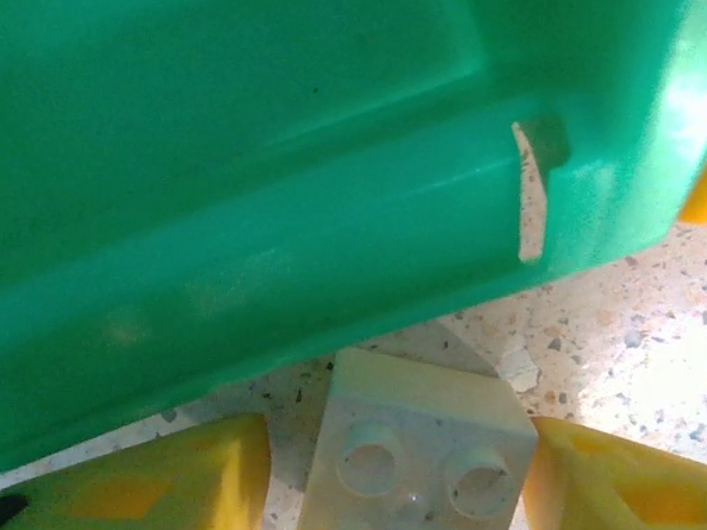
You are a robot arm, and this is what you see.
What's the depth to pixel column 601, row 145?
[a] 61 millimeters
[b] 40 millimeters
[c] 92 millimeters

b

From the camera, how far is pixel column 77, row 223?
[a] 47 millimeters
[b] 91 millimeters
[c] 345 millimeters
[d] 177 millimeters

b

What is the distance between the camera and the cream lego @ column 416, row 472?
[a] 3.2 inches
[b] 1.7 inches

a

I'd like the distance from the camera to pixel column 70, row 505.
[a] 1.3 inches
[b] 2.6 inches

b

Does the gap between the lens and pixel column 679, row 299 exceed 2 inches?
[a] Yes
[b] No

a

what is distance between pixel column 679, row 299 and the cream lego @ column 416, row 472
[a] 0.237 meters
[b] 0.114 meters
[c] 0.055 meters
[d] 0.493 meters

c

